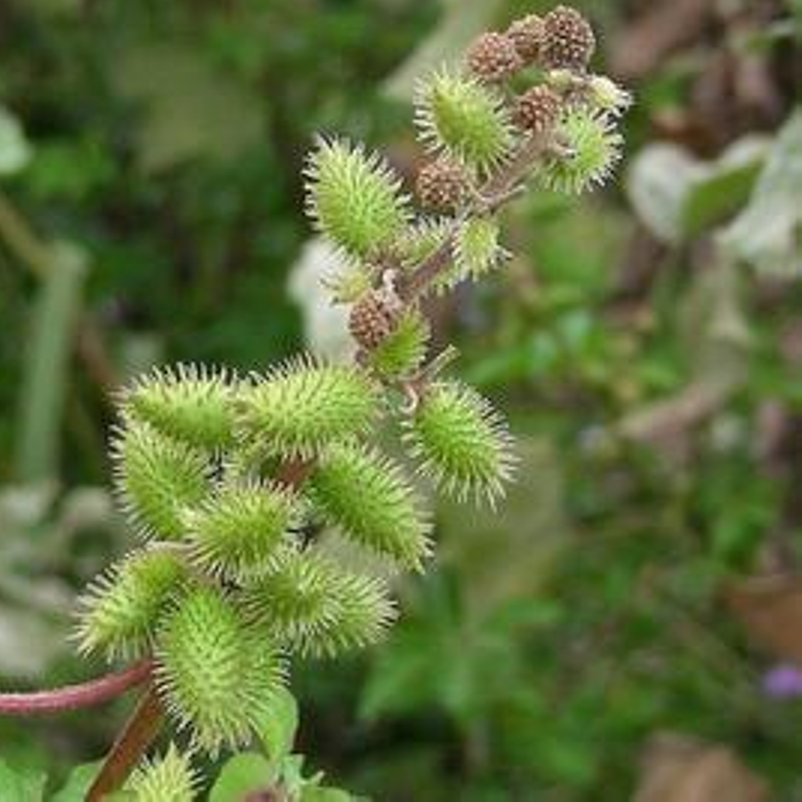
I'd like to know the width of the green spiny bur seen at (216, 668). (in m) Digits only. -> 0.013
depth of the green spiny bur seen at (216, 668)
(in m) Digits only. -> 0.405
